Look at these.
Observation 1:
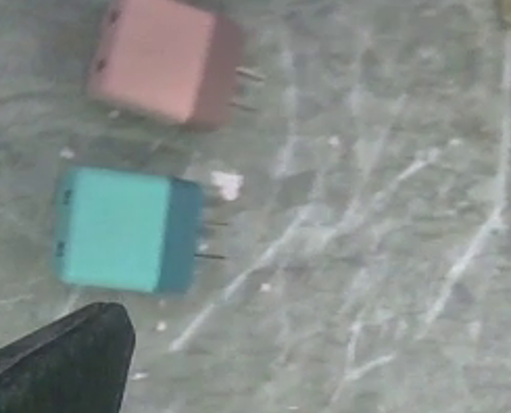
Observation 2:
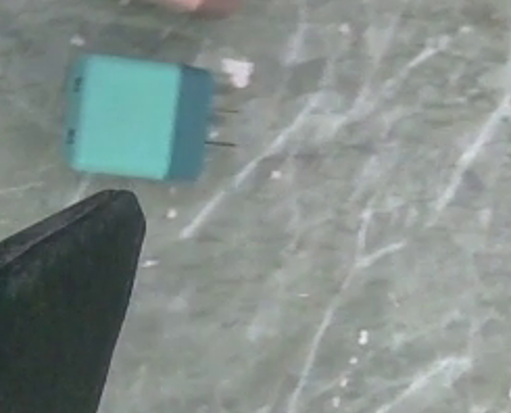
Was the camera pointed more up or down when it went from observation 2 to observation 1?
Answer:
Up.
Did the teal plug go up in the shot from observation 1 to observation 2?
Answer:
Yes.
